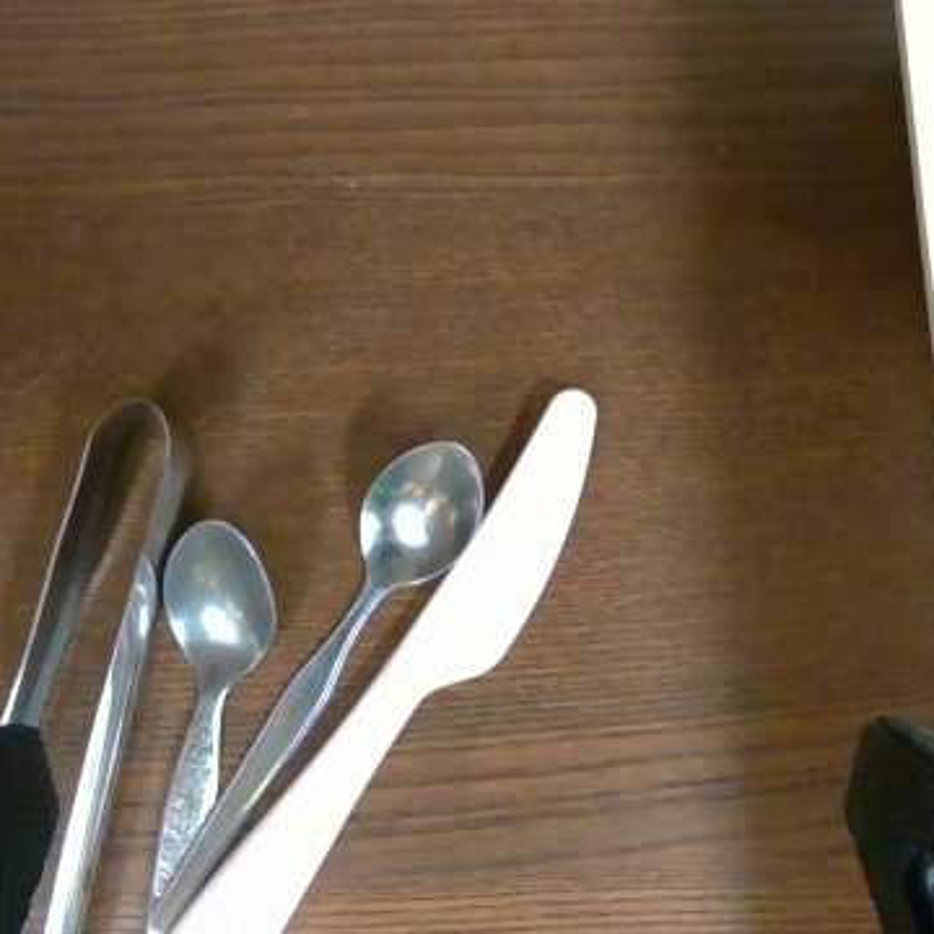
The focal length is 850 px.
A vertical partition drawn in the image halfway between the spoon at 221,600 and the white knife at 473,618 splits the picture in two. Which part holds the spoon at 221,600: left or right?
left
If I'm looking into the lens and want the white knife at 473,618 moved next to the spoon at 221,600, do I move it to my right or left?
right
